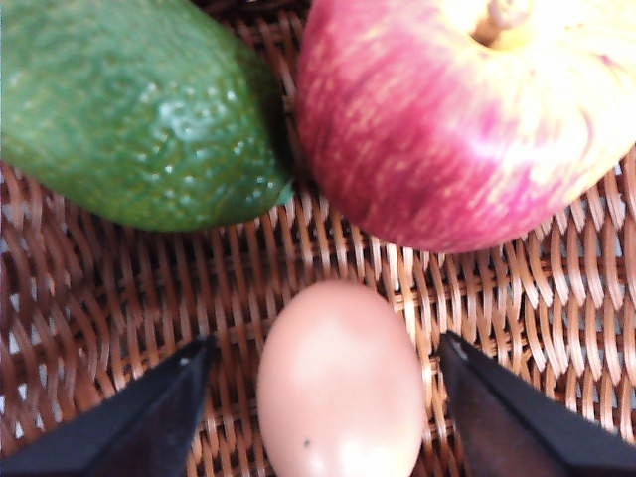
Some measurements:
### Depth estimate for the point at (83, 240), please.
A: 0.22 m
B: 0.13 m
B

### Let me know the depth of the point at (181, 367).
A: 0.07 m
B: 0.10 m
B

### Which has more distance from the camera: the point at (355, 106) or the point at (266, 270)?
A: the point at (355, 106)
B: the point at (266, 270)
B

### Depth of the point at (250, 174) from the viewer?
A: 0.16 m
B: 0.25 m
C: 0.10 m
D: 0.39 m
C

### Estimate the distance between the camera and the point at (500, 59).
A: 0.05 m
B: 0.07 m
B

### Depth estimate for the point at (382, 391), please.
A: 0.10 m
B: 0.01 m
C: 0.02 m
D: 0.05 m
A

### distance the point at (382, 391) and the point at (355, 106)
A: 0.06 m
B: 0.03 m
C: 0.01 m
A

